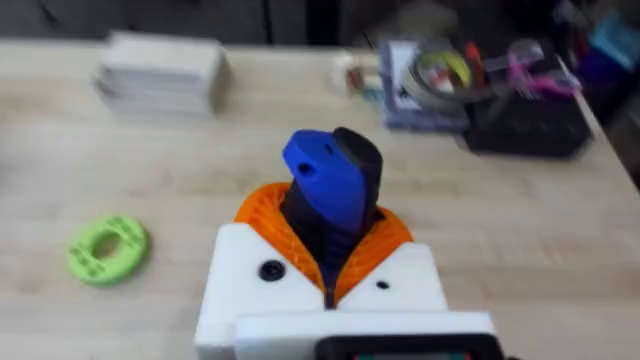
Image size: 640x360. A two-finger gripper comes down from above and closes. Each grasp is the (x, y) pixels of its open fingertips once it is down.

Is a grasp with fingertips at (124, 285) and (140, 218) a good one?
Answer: Yes

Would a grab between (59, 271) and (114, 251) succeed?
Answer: Yes

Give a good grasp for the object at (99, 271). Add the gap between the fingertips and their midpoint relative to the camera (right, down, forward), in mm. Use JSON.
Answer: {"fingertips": [[108, 255], [147, 219]], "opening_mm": 61, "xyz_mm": [-251, 80, 467]}

